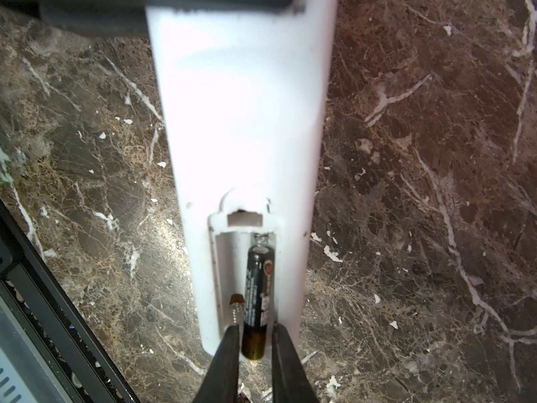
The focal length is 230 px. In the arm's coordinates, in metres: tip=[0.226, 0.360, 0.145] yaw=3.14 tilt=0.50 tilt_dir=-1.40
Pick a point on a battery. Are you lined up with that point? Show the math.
Battery: at (259, 254)
Spot straight below the gripper: (251, 338)
Offset right in the picture ≈ 0.004 m
Offset up in the picture ≈ 0.034 m
Picture right, in the arm's axes = (cos(yaw), sin(yaw)) = (cos(3.14), sin(3.14)) = (-1.000, 0.002)
Picture up, in the arm's axes = (-sin(yaw), cos(yaw)) = (-0.002, -1.000)
Move = offset right * picture right + offset up * picture up = 0.004 * (-1.000, 0.002) + 0.034 * (-0.002, -1.000) = (-0.004, -0.034) m
Target = tip + move = (0.226, 0.360) + (-0.004, -0.034) = (0.222, 0.326) m
Length of the move = sqrt((-0.004)^2 + (-0.034)^2) = 0.034 m
Lined up (within 0.02 m)? 0.034 >= 0.02, so no
